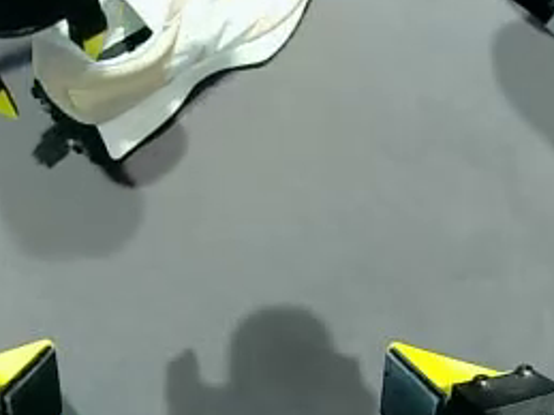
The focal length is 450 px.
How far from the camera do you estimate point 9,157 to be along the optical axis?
34.0cm

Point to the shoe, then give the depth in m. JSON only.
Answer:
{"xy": [195, 22], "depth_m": 0.304}

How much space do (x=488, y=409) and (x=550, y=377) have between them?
31.7 centimetres

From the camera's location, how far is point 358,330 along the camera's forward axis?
0.31m

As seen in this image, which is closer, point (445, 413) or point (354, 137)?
point (445, 413)

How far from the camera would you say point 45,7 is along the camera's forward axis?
150 mm

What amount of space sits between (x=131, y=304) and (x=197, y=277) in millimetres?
52

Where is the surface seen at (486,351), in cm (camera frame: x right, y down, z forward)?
(16.1, 11.1, 30.8)

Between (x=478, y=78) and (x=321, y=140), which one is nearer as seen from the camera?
(x=321, y=140)

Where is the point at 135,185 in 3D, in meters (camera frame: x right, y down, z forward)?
(-0.109, -0.017, 0.339)

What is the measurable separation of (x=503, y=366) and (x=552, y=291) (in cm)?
8.0

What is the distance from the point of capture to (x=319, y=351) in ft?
0.99

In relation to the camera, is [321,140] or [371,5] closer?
[321,140]

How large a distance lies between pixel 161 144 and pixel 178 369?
0.17m

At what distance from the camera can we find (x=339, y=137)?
0.36 m

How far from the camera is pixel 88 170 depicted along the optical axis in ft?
1.12

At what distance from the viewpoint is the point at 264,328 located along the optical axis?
1.007 feet

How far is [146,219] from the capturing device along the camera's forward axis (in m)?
0.33
